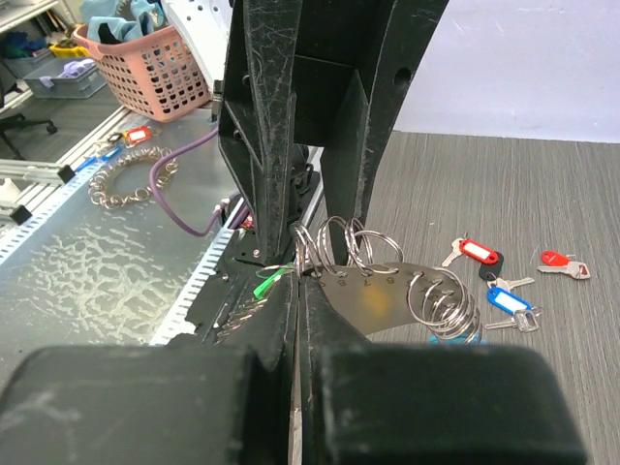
the spot at pixel column 231, row 98/the spot at pixel column 91, row 195 closer to camera = The spot at pixel column 231, row 98
lens-to-spot at pixel column 368, row 301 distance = 15.0 centimetres
depth reading for the spot at pixel column 528, row 31 = 56.0 centimetres
